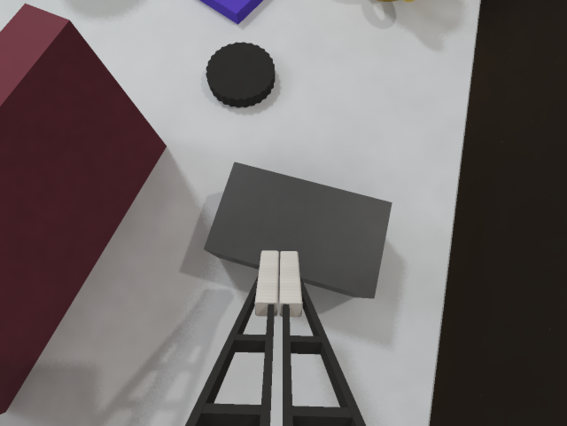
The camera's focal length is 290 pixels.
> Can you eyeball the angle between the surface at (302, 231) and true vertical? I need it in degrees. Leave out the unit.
90
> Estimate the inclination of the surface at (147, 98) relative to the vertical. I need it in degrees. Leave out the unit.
90
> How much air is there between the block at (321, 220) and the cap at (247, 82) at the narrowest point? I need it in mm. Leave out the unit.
73
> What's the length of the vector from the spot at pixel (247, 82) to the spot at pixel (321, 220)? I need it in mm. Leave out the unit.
144
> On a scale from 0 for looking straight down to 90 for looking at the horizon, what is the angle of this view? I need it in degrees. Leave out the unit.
16
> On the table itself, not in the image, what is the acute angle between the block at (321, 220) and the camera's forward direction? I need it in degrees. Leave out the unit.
77
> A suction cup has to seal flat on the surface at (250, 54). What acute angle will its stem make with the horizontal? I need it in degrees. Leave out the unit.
90
